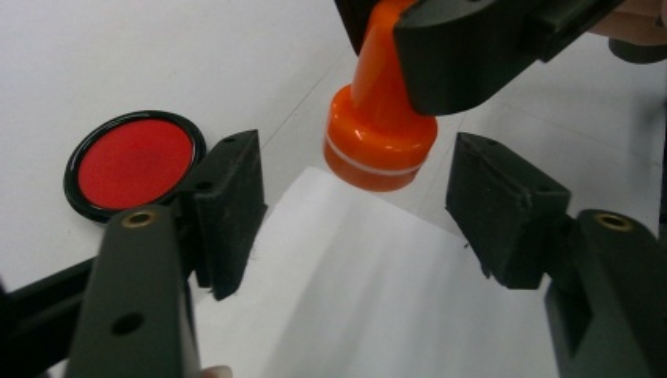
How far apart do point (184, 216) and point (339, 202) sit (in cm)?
10.3

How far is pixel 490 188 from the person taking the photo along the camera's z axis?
0.089 meters

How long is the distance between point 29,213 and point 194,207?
0.151 metres

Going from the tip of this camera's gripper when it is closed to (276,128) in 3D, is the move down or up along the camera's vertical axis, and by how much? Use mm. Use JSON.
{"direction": "up", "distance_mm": 31}

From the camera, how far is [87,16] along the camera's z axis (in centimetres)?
25.5

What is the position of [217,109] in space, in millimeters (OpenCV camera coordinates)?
(-71, -49, 209)

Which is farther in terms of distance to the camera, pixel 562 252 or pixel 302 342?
pixel 302 342

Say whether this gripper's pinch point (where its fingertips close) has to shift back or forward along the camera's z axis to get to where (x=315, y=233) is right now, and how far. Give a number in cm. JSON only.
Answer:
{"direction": "forward", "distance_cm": 5.9}

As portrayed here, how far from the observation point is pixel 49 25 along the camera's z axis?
248 mm

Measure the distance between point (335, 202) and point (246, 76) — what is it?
0.365ft

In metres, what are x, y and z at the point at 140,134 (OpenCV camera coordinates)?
(-0.103, -0.029, 0.181)

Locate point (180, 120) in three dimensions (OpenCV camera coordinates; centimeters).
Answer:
(-8.4, -3.8, 18.6)

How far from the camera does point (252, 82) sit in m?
0.222

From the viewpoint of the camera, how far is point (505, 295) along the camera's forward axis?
15.3 cm

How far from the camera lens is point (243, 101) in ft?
0.698

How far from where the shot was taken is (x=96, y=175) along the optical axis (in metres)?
0.167

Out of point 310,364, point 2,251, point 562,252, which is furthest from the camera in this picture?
point 2,251

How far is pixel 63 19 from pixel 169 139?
6.60 inches

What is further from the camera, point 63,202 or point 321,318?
point 63,202

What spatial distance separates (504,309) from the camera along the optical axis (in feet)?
0.490

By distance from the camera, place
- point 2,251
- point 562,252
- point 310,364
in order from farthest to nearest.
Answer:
point 2,251
point 310,364
point 562,252

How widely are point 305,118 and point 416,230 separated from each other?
0.306 feet

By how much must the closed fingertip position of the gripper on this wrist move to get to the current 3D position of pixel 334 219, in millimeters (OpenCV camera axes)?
(-4, 20, 63)

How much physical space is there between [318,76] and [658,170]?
20.7 centimetres

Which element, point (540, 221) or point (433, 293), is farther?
point (433, 293)

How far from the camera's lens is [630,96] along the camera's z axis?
0.730 ft

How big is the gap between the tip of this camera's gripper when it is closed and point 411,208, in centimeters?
7.8
